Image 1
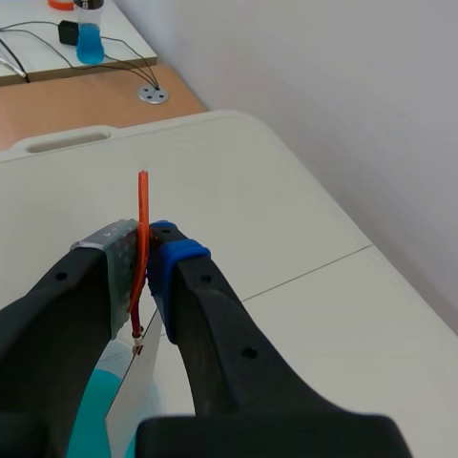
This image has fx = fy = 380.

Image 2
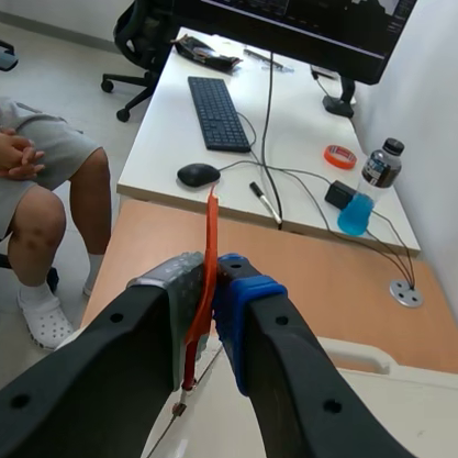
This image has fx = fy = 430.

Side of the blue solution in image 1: left.
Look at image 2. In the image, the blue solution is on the right.
